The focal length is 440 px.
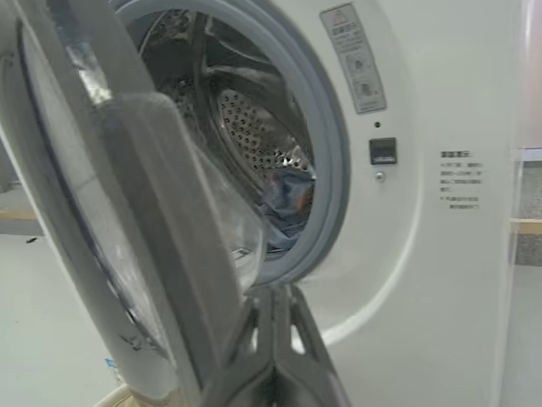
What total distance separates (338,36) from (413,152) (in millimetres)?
111

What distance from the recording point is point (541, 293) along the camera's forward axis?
0.89 meters

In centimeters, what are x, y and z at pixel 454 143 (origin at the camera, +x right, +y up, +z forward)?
(13.7, 4.4, 32.9)

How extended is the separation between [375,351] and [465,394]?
9.5 centimetres

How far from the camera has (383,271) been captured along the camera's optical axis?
41.8cm

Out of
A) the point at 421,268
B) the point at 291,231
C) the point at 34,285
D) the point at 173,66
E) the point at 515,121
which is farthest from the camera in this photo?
the point at 34,285

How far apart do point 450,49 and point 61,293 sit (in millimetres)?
1338

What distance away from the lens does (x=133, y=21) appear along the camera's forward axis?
44.6 cm

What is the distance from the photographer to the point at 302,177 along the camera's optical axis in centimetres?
55.2

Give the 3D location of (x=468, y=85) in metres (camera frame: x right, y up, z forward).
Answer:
(0.138, 0.083, 0.310)

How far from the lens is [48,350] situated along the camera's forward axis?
105.1 cm

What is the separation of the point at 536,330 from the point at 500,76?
685mm

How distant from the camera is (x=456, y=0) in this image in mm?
295

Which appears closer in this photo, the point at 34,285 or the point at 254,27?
the point at 254,27

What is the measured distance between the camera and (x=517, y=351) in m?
0.75

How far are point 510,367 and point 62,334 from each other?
1033 mm

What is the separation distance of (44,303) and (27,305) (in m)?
0.06

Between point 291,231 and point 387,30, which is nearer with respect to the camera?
point 387,30

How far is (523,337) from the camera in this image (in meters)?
0.79

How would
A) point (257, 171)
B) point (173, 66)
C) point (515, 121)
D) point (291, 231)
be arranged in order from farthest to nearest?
point (257, 171) > point (173, 66) > point (291, 231) > point (515, 121)

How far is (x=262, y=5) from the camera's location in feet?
1.23

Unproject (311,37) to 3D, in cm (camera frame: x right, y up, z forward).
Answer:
(3.2, 13.5, 36.6)
